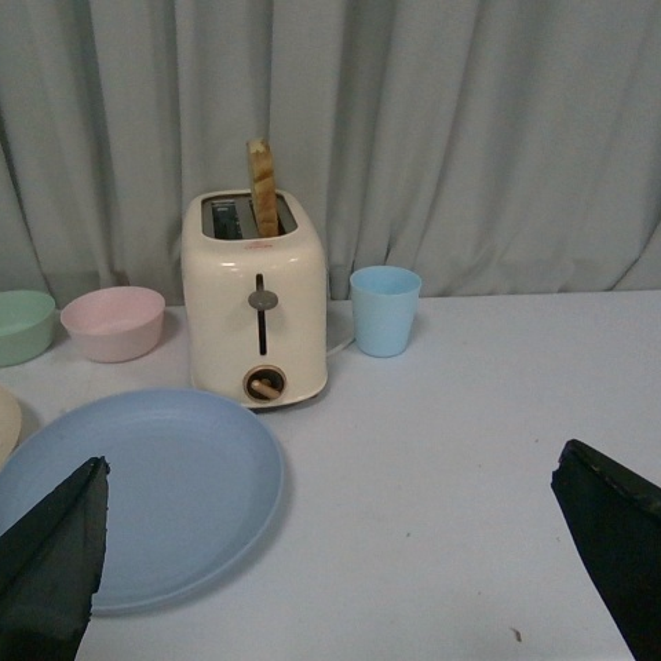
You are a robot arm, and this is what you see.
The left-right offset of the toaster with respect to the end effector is 0.016 m to the left.
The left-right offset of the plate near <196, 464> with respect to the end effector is 0.068 m to the left.
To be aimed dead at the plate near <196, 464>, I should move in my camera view down.
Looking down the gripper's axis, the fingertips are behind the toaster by 0.338 m.
